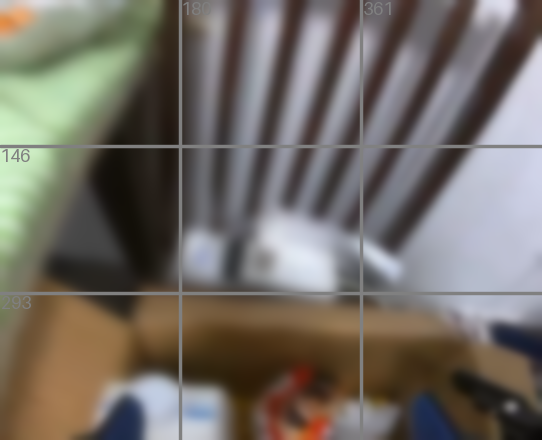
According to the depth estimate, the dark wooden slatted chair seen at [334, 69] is 36.7 cm from the camera.
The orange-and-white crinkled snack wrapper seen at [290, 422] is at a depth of 29.3 cm.
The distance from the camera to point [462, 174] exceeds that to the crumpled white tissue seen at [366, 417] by 26.6 cm.
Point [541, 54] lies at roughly 42.3 cm from the camera.
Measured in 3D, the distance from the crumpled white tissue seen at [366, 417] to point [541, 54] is 57.7 cm.
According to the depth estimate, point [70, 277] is 84.7 cm from the camera.
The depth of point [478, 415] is 26.2 cm.
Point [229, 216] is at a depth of 52.3 cm.
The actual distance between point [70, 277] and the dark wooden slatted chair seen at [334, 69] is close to 79.9 cm.
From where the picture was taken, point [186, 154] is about 45.2 cm away.
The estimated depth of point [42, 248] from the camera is 18.5 cm.
